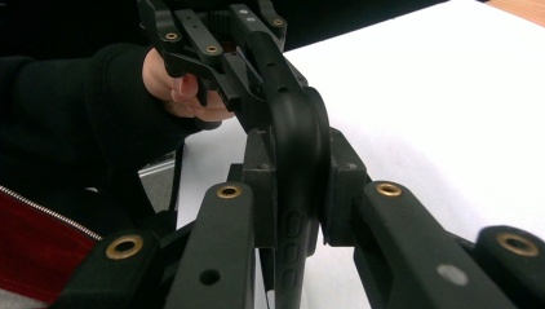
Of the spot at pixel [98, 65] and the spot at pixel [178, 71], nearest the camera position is the spot at pixel [178, 71].
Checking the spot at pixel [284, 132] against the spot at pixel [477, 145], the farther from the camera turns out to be the spot at pixel [477, 145].
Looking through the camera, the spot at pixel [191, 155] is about 37 cm away.
